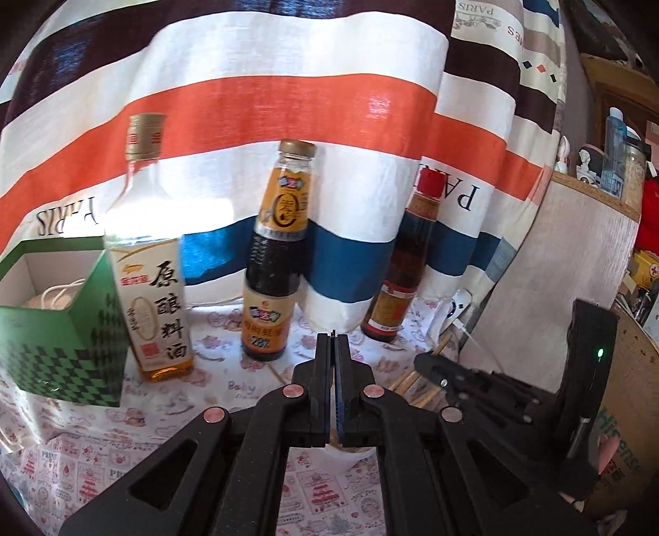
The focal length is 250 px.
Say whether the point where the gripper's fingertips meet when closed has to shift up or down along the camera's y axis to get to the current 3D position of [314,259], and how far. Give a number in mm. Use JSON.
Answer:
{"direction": "up", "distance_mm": 50}

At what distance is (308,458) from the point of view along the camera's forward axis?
30.7 centimetres

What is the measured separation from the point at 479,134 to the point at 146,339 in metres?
0.425

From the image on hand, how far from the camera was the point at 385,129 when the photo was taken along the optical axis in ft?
0.544

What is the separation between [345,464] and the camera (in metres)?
0.299

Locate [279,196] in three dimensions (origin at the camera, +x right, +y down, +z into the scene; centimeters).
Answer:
(-4.1, -6.8, 20.6)

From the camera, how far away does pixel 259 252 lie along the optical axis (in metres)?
0.231

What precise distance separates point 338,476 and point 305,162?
406 mm

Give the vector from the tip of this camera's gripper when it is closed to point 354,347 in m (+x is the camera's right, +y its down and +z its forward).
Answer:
(0.038, 0.067, 0.215)

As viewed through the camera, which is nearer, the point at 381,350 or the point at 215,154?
the point at 215,154

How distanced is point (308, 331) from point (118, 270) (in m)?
0.264

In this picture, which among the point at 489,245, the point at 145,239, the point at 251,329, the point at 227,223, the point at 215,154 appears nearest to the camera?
the point at 145,239

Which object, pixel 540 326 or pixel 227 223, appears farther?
pixel 540 326

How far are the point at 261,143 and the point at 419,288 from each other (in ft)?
0.938

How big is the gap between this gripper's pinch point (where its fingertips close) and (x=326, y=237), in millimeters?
119

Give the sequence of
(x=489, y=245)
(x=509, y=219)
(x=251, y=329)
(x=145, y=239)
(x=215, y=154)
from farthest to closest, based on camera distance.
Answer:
(x=489, y=245)
(x=509, y=219)
(x=251, y=329)
(x=215, y=154)
(x=145, y=239)

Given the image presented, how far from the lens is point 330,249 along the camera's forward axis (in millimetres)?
228

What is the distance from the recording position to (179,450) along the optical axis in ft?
0.162

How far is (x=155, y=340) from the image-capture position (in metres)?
0.192

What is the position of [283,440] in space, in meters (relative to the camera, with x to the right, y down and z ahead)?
(-0.013, 0.047, 0.060)

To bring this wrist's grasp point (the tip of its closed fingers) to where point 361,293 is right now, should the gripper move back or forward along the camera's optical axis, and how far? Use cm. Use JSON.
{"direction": "forward", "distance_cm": 11.4}

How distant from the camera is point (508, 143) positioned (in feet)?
0.845

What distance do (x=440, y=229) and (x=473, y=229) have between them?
4.6 cm

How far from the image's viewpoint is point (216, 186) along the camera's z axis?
0.665ft

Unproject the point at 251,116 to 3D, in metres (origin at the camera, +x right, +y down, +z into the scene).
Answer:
(-0.066, -0.136, 0.180)

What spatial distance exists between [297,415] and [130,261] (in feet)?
0.551
